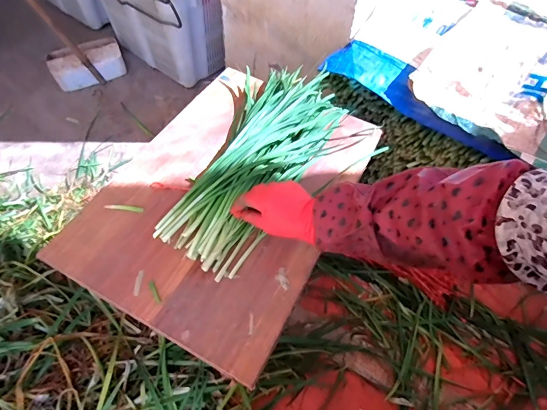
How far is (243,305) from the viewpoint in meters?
0.513

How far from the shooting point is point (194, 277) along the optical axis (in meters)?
0.528

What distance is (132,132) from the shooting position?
1.041 m

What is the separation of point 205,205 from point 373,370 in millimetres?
492

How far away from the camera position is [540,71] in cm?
68.1

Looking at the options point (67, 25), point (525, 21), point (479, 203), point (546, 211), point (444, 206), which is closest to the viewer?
point (546, 211)

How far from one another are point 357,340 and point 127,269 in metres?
0.494

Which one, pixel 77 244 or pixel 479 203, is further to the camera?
pixel 77 244

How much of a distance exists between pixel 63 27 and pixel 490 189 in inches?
56.61

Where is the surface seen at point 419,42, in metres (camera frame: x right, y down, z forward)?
(0.327, -0.363, 0.781)

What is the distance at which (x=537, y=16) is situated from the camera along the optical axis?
0.757 m

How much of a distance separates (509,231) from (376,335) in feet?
1.681

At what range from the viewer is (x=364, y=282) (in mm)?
812

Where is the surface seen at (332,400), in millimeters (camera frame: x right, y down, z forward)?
(116, 383, 683)

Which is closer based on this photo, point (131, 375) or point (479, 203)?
point (479, 203)

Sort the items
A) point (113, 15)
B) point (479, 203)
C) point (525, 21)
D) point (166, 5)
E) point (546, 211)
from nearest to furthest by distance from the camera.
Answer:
1. point (546, 211)
2. point (479, 203)
3. point (525, 21)
4. point (166, 5)
5. point (113, 15)

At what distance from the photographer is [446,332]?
74.3 centimetres

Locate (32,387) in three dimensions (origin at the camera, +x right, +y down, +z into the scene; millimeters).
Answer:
(-387, 294, 562)

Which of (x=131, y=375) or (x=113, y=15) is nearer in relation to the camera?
(x=131, y=375)

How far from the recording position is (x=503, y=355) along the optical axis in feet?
2.401

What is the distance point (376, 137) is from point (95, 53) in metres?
0.928

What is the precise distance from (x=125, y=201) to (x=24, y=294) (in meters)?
0.268

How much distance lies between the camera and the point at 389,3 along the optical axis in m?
0.786
